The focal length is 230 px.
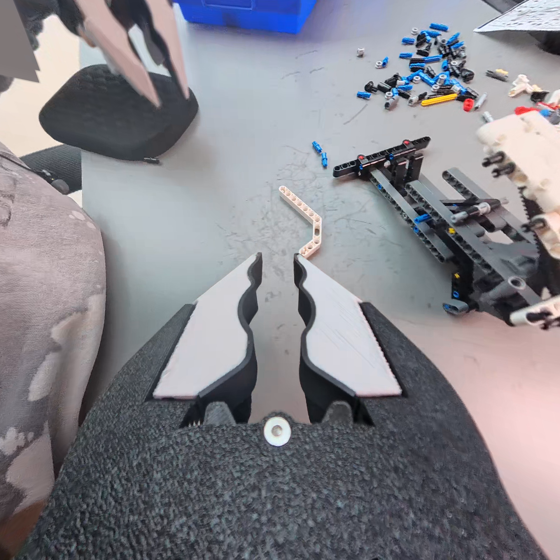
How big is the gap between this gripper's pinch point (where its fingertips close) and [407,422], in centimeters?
11.2

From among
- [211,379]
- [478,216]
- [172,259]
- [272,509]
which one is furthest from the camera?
[172,259]

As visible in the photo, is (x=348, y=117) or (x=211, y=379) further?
(x=348, y=117)

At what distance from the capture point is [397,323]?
181 mm

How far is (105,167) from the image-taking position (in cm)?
26.2

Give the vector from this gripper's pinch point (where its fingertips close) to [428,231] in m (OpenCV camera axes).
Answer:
(0.117, -0.024, 0.033)

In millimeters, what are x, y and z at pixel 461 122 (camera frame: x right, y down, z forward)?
(196, -170, 254)

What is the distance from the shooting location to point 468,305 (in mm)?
171

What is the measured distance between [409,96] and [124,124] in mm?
321

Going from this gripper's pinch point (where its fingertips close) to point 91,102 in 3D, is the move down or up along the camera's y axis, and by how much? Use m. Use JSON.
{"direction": "up", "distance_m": 0.191}

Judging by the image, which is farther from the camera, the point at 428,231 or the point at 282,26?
the point at 282,26

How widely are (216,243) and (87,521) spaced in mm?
195

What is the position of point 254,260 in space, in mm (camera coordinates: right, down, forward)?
(-14, -11, 125)

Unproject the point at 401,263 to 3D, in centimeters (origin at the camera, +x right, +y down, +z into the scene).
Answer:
(10.3, -1.4, 19.9)

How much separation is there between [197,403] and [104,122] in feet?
1.090

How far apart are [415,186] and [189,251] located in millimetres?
195

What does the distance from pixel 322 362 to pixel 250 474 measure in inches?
1.35

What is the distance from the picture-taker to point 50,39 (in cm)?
125.4

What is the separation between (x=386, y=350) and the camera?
0.075 metres

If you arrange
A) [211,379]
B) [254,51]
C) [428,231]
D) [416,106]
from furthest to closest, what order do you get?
[254,51]
[416,106]
[428,231]
[211,379]

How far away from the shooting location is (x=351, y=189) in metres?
0.231

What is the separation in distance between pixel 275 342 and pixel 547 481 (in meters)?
0.184

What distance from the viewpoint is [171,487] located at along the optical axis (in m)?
0.044

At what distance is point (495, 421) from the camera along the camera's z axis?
154 millimetres

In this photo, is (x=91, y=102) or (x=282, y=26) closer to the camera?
(x=91, y=102)

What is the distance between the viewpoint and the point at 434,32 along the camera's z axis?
12.15 inches

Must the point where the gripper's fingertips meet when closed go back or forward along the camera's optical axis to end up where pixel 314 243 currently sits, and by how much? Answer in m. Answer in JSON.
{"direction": "forward", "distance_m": 0.051}
